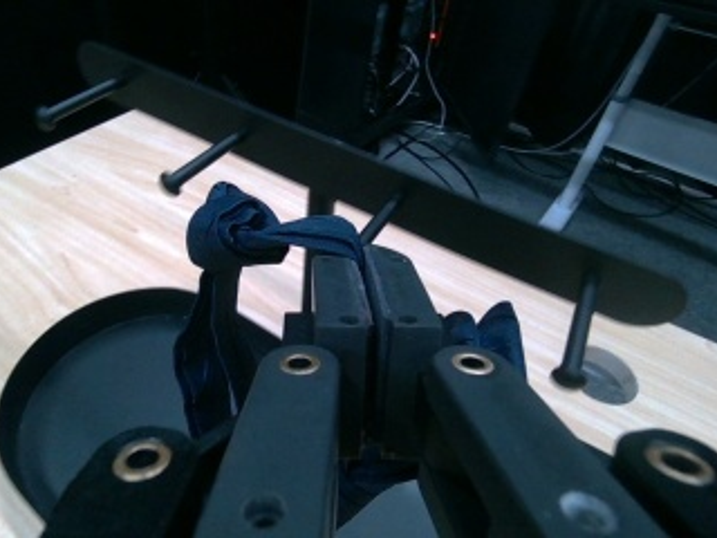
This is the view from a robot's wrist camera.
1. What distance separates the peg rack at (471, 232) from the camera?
165 mm
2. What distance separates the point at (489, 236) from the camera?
163 mm
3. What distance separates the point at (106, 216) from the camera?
417 mm
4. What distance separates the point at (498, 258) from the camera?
167 mm
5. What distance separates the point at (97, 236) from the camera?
397 mm
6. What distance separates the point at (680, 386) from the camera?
361 mm
